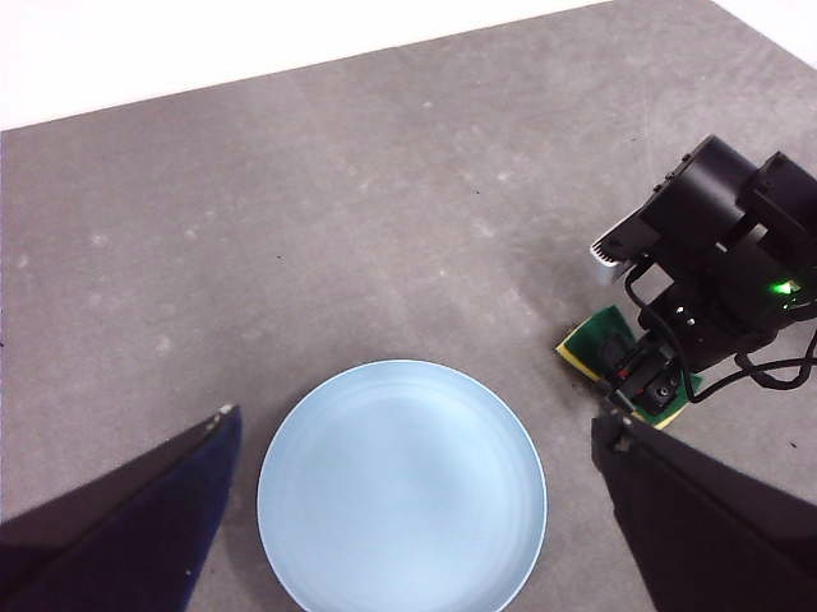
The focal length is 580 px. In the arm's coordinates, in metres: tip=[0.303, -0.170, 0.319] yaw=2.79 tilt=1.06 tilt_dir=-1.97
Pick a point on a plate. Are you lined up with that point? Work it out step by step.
Plate: at (402, 483)
Where the gripper would land if it went straight down: below the image
Gap right in the image ≈ 0.010 m
Gap up in the image ≈ 0.112 m
Image right, in the arm's axes = (cos(yaw), sin(yaw)) = (cos(2.79), sin(2.79)) = (-0.939, 0.344)
Image up, in the arm's axes = (-sin(yaw), cos(yaw)) = (-0.344, -0.939)
Move = gap right × image right + gap up × image up = 0.010 × (-0.939, 0.344) + 0.112 × (-0.344, -0.939) = (-0.048, -0.102) m
New position = tip + move = (0.303, -0.170) + (-0.048, -0.102) = (0.255, -0.272) m
Distance to move = √((-0.048)² + (-0.102)²) = 0.113 m
Lined up (within 0.02 m)? 0.113 ≥ 0.02, so no
